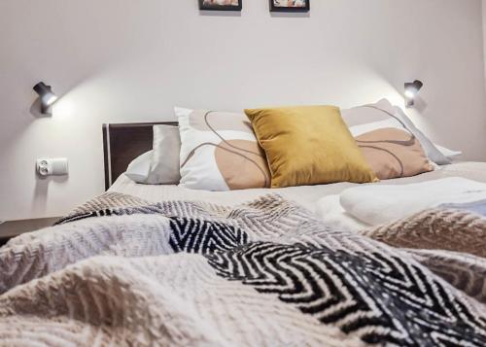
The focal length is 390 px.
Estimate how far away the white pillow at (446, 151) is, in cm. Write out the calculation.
Edges: (435, 145), (461, 153)
Actual size ≈ 13.7 cm
Size in the image = √((461 - 435)² + (153 - 145)²) = 27 px
Depth = focal length · actual size / size in the image = 390 · 13.7 / 27 = 197.9 cm
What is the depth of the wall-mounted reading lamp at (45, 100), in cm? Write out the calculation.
Edges: (40, 81), (50, 113)
Actual size ≈ 16.1 cm
Size in the image = √((50 - 40)² + (113 - 81)²) = 34 px
Depth = focal length · actual size / size in the image = 390 · 16.1 / 34 = 184.7 cm
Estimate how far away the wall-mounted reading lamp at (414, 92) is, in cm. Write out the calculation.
Edges: (419, 80), (407, 107)
Actual size ≈ 17.4 cm
Size in the image = √((419 - 407)² + (107 - 80)²) = 30 px
Depth = focal length · actual size / size in the image = 390 · 17.4 / 30 = 226.2 cm
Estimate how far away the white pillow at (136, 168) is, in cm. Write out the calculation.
Edges: (150, 149), (139, 183)
Actual size ≈ 14.4 cm
Size in the image = √((150 - 139)² + (183 - 149)²) = 36 px
Depth = focal length · actual size / size in the image = 390 · 14.4 / 36 = 156.0 cm
